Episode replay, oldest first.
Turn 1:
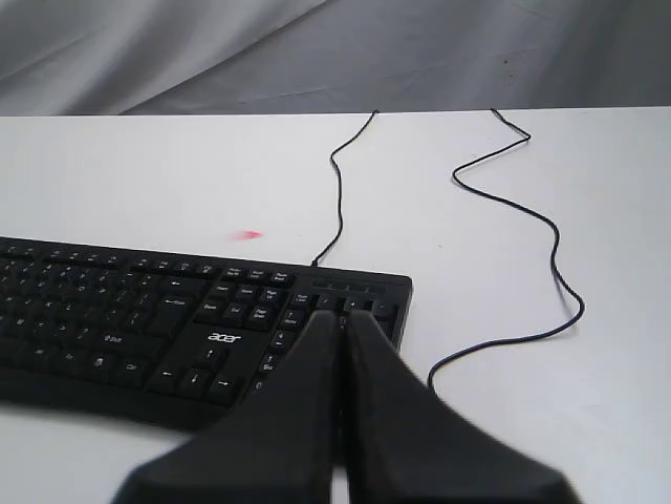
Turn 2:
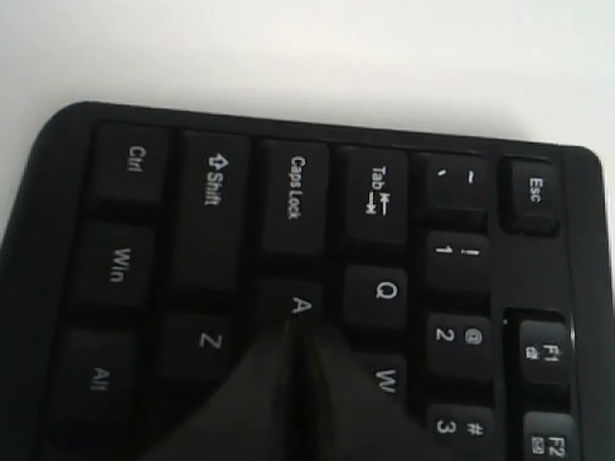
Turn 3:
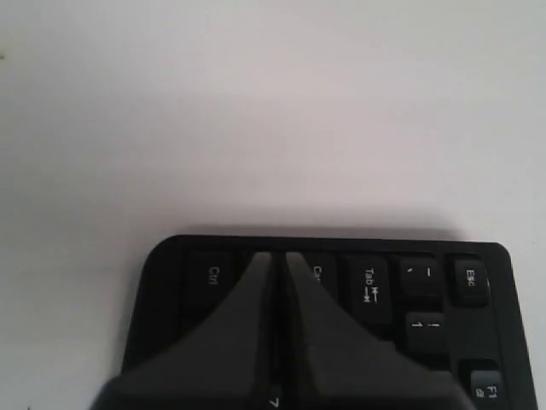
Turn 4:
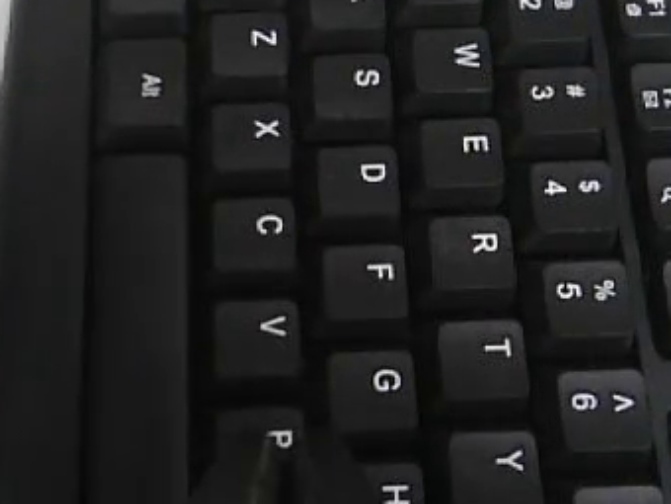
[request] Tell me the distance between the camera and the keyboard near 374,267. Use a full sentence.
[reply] From where the picture was taken, the keyboard near 374,267 is about 0.170 meters away.
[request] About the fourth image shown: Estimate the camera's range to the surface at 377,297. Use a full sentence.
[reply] In camera coordinates, the surface at 377,297 has a depth of 0.168 meters.
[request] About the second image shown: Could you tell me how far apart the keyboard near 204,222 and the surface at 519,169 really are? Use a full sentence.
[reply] Between the keyboard near 204,222 and the surface at 519,169, the distance is 0.076 meters.
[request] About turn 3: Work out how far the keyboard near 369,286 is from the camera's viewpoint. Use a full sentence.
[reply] The keyboard near 369,286 sits 0.152 meters from the camera.
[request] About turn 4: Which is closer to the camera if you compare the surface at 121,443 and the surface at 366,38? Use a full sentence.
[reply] Between the surface at 366,38 and the surface at 121,443, the nearer to the camera turns out to be the surface at 121,443.
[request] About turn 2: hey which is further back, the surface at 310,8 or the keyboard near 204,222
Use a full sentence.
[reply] Looking at the surface at 310,8 and the keyboard near 204,222, the one further back is the surface at 310,8.
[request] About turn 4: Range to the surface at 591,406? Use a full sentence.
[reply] The surface at 591,406 lies at roughly 0.163 meters from the camera.
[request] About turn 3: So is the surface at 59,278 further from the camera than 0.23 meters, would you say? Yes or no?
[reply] No
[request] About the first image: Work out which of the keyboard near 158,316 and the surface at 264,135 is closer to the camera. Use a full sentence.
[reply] Weighing the keyboard near 158,316 against the surface at 264,135 for camera distance, the nearer is the keyboard near 158,316.
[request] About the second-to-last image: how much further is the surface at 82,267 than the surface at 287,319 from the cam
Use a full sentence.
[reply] Taking the surface at 287,319 as the reference, the surface at 82,267 is farther away by 0.075 meters.
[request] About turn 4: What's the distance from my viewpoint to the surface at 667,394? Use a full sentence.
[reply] As far as I can tell, the surface at 667,394 is 0.168 meters from the camera.
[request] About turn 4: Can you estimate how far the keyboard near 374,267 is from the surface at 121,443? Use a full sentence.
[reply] The distance separating the surface at 121,443 and the keyboard near 374,267 is roughly 0.052 meters.
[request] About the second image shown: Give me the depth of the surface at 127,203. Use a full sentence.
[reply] The estimated depth of the surface at 127,203 from the camera is 0.139 meters.
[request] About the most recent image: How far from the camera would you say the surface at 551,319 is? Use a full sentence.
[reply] As far as I can tell, the surface at 551,319 is 0.168 meters from the camera.
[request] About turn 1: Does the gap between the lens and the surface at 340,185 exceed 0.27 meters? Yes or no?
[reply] Yes
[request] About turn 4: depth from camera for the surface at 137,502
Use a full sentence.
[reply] Seen from the camera, the surface at 137,502 lies at a depth of 0.155 meters.
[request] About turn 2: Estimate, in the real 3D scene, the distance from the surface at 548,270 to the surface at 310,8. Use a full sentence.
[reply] The actual distance between the surface at 548,270 and the surface at 310,8 is close to 0.099 meters.
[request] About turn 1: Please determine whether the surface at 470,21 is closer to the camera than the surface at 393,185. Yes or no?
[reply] No
